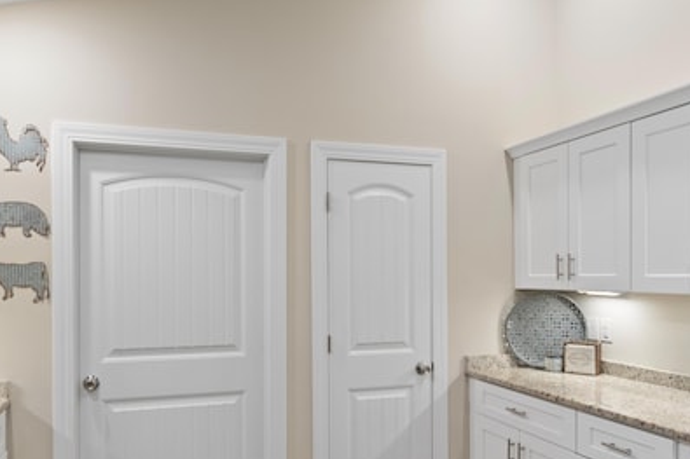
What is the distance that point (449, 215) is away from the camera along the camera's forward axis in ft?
10.8

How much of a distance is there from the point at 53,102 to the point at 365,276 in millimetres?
1691

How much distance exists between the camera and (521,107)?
3486 millimetres

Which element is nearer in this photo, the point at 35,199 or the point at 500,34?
the point at 35,199

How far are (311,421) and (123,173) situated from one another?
1.53 m

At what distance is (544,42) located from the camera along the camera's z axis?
356 cm

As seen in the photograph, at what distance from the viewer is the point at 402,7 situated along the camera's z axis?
130 inches

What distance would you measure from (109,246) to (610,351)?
2.58 m

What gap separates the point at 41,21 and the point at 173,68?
1.93 ft

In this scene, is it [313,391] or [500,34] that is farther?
[500,34]

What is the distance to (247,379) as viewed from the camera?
9.58 ft

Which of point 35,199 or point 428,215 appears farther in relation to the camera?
point 428,215

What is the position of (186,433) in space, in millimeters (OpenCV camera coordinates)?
(-783, 1006, 2797)

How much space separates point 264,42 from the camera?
3027 mm

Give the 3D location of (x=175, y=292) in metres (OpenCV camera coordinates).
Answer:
(-0.83, 0.31, 2.84)

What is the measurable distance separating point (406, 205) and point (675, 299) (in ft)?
4.42

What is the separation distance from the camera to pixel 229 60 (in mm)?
2953

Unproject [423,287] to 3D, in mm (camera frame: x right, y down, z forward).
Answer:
(422, 319, 3209)

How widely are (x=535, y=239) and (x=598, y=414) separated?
1139 mm

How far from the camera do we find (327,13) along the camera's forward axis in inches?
124

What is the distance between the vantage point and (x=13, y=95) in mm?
2589
